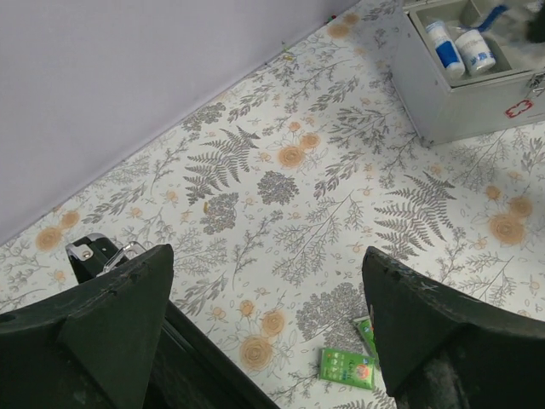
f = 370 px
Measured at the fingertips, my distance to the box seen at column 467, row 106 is 45 centimetres.
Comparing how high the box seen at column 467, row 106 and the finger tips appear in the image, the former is higher.
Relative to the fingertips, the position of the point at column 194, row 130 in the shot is higher.
